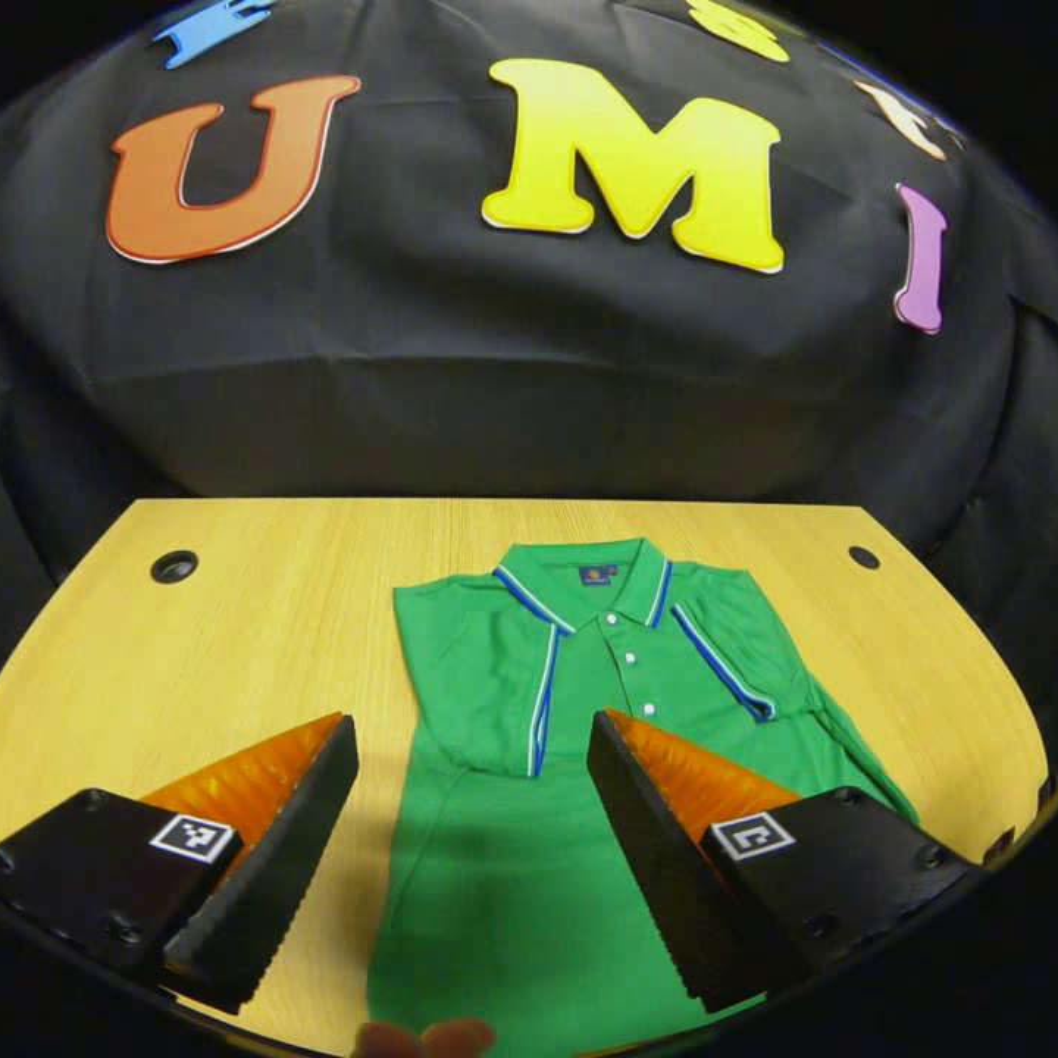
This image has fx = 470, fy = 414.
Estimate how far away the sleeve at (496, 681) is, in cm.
33.1
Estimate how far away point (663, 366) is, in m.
0.45
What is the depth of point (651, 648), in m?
0.34
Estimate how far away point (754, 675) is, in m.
0.31
